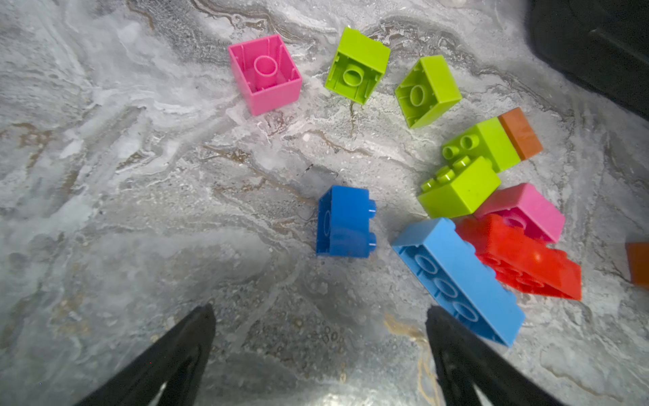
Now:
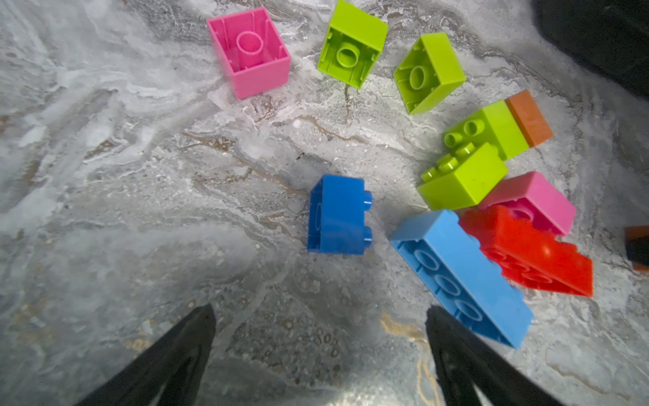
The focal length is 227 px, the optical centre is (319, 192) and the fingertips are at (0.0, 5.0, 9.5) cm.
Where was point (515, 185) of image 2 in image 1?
[508, 196]
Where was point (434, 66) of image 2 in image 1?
[433, 86]
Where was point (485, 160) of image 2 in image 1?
[479, 172]
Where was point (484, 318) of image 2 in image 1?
[480, 319]
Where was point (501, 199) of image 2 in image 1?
[495, 208]
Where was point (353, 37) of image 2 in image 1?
[358, 60]
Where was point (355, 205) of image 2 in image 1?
[361, 213]
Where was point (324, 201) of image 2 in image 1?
[333, 209]
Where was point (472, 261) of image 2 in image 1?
[468, 265]
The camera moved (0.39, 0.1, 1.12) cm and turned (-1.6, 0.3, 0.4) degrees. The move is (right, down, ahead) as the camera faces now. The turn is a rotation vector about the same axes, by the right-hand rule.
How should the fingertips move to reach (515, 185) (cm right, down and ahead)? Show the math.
Match in image 1: (508, 196)
Lens distortion: small
With the camera's turn undone = (508, 196) rotated by (1.6, -0.3, -0.4) degrees = (506, 188)
Disparity in x = 506 - 515 = -9 px, too small to triangulate
Depth by eye ≈ 13.6 cm
Right of the camera = (x - centre x) * depth / focal length = (515 - 319) * 13.6 / 227 = 11.7 cm
Down from the camera = (y - centre y) * depth / focal length = (185 - 192) * 13.6 / 227 = -0.4 cm
From the fingertips = (right, down, depth) - fingertips = (11.7, -0.4, 13.6) - (0.0, 5.0, 9.5) = (11.7, -5.4, 4.1) cm
Between the fingers? no
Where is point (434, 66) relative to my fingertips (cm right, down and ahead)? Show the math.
Match in image 1: (433, 86)
Lens distortion: small
With the camera's turn undone = (433, 86) rotated by (1.6, -0.3, -0.4) degrees = (432, 78)
Disparity in y = 78 - 66 = 12 px
Pixels from centre = 78 - 192 = -114 px
Depth = (focal length * move down - pixels from centre * move ahead) / disparity = (227 * 0.1 - (-114) * 1.12) / 12 = (22.7 - (-127.68)) / 12 = 150.38 / 12 = 12.5 cm
Right of the camera ≈ 6.3 cm
Down from the camera ≈ -6.4 cm
From the fingertips = (right, down, depth) - fingertips = (6.3, -6.4, 12.5) - (0.0, 5.0, 9.5) = (6.3, -11.4, 3.0) cm
Between the fingers? no
